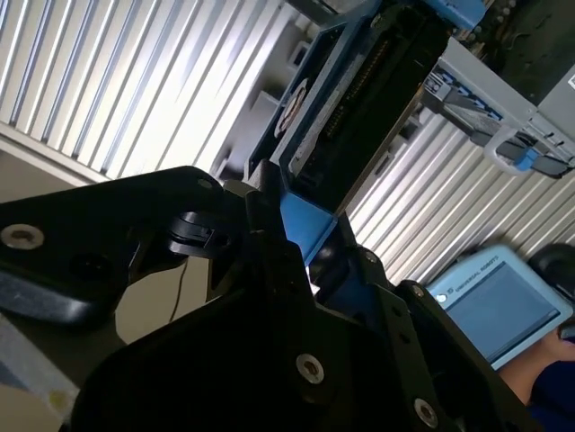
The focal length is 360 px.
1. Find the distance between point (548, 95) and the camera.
It's 11.9 in away.
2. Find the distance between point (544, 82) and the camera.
It's 12.3 in away.
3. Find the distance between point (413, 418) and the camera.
It's 2.5 in away.
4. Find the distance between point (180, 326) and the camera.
It's 2.8 in away.
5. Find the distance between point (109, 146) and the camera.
It's 18.6 in away.
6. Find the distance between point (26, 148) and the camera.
It's 18.7 in away.
